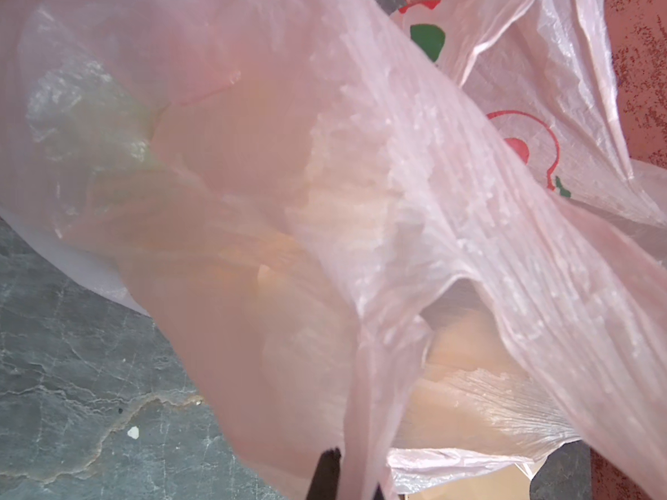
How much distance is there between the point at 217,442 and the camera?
250 millimetres

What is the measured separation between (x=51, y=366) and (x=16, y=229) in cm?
6.9

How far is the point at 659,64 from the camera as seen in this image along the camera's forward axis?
0.52m

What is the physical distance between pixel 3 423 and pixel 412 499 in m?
0.31

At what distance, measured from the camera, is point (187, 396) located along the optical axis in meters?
0.24

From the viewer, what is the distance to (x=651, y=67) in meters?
0.53

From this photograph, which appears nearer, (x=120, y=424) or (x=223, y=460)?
(x=120, y=424)

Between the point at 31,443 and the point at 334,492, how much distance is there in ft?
0.64

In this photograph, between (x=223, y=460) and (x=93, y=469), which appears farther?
(x=223, y=460)

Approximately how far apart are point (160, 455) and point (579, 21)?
29.5cm

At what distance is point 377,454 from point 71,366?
20.0cm

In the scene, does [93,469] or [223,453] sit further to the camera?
[223,453]

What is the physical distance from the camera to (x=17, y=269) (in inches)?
7.90

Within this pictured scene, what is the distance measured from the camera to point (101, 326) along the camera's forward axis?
0.722 feet

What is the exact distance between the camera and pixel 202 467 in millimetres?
242

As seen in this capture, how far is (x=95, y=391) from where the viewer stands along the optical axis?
0.21 meters

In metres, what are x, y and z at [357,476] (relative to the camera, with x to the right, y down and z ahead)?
(0.005, 0.042, 0.074)

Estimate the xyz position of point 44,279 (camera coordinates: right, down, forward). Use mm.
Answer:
(-153, 15, 207)

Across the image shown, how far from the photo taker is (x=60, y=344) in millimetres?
207

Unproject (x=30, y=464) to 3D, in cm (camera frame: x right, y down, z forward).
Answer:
(-14.8, 9.8, 19.0)

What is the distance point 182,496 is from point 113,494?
4.0 cm
